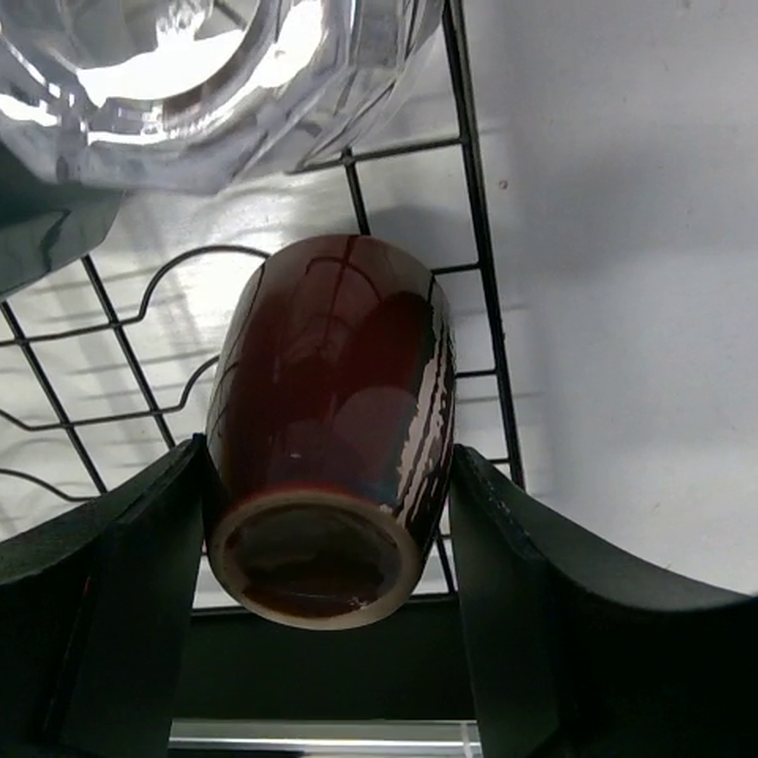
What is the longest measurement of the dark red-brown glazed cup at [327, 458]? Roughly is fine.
around 9 cm
